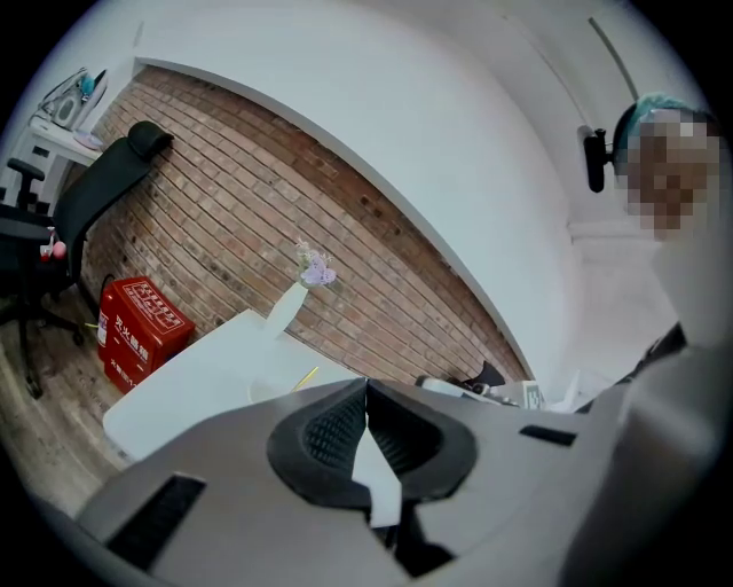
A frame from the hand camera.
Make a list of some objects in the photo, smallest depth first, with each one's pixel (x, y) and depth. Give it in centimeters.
1. purple flower: [317, 273]; 50.4 cm
2. white vase: [284, 311]; 53.7 cm

